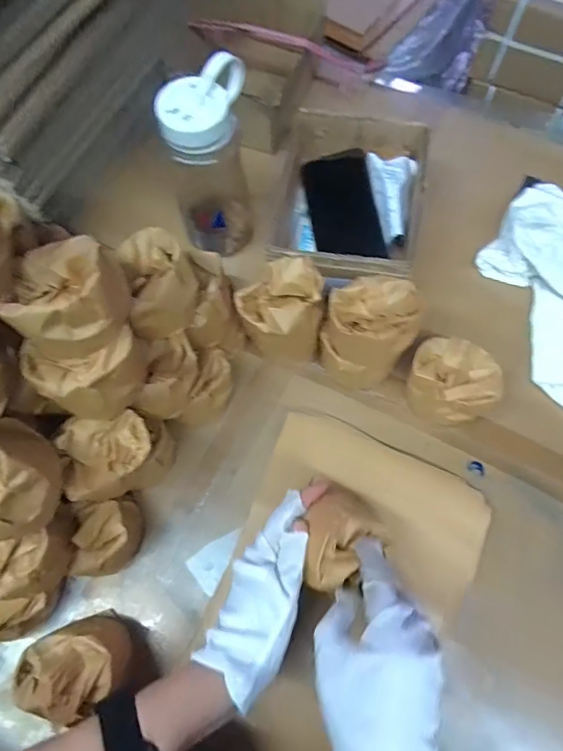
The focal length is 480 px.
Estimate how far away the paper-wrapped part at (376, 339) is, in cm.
47.9
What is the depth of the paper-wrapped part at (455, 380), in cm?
49.0
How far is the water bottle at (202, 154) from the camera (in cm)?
52.3
